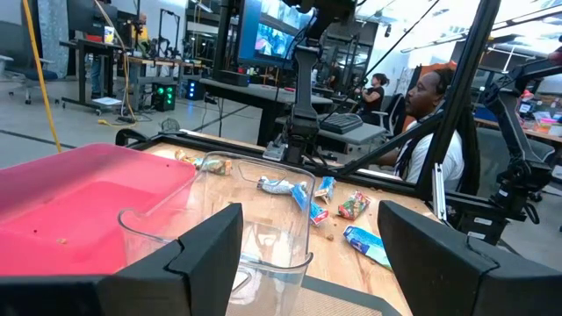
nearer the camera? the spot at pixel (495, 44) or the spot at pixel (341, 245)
the spot at pixel (341, 245)
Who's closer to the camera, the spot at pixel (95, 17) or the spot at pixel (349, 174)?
the spot at pixel (349, 174)
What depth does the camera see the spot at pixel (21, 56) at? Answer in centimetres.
353 centimetres
